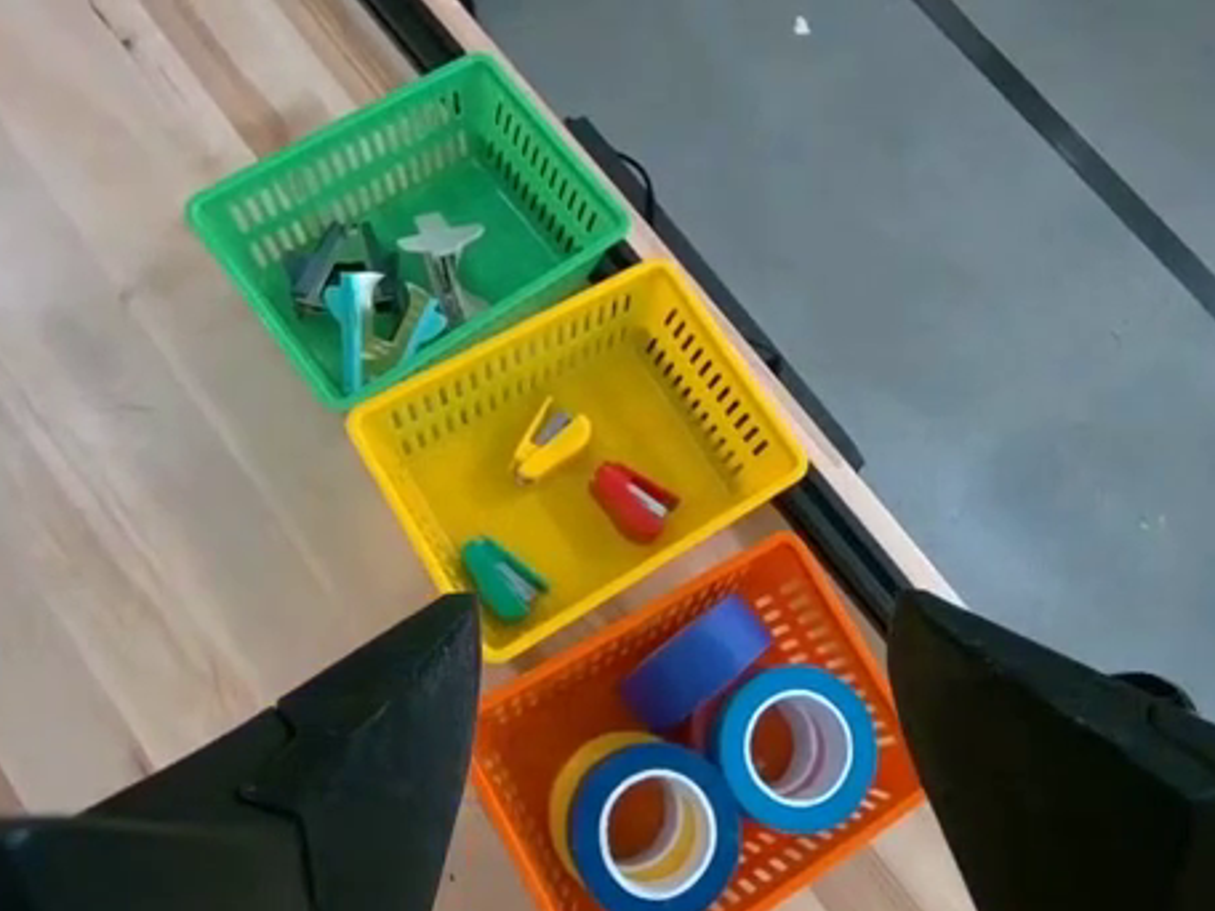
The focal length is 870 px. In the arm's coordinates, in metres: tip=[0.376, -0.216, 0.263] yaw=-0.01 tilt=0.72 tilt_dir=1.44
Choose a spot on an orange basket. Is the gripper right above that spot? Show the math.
Orange basket: at (555, 707)
Going straight down, the gripper lands at: (578, 744)
Gap right in the picture ≈ -0.010 m
Gap up in the picture ≈ 0.015 m
Picture right, in the arm's axes = (cos(yaw), sin(yaw)) = (cos(-0.01), sin(-0.01)) = (1.000, -0.010)
Picture up, in the arm's axes = (-sin(yaw), cos(yaw)) = (0.010, 1.000)
Move = gap right × picture right + gap up × picture up = -0.010 × (1.000, -0.010) + 0.015 × (0.010, 1.000) = (-0.010, 0.015) m
Goal = tip + move = (0.376, -0.216) + (-0.010, 0.015) = (0.366, -0.201) m
Length of the move = √((-0.010)² + 0.015²) = 0.018 m
Lined up (within 0.02 m)? 0.018 < 0.02, so yes
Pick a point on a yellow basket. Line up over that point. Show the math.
Yellow basket: at (627, 352)
Going straight down, the gripper lands at: (578, 744)
Gap right in the picture ≈ 0.020 m
Gap up in the picture ≈ 0.180 m
Picture right, in the arm's axes = (cos(yaw), sin(yaw)) = (cos(-0.01), sin(-0.01)) = (1.000, -0.010)
Picture up, in the arm's axes = (-sin(yaw), cos(yaw)) = (0.010, 1.000)
Move = gap right × picture right + gap up × picture up = 0.020 × (1.000, -0.010) + 0.180 × (0.010, 1.000) = (0.022, 0.180) m
Goal = tip + move = (0.376, -0.216) + (0.022, 0.180) = (0.398, -0.036) m
Length of the move = √(0.022² + 0.180²) = 0.181 m
Lined up to begin with (within 0.02 m)? 0.181 ≥ 0.02, so no
